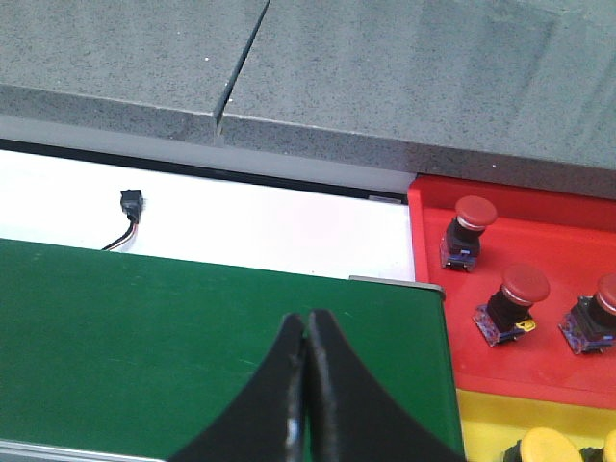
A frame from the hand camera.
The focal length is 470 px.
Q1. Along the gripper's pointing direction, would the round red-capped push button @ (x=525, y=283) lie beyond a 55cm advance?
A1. No

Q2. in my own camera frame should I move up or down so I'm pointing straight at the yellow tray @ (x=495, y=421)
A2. Down

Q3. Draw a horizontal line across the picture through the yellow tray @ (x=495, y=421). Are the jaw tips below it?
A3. No

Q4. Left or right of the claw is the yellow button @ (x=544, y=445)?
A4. Right

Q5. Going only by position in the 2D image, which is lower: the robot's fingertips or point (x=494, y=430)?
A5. Point (x=494, y=430)

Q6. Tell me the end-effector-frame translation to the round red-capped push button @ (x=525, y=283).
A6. Right 17.2cm / down 11.1cm / forward 24.5cm

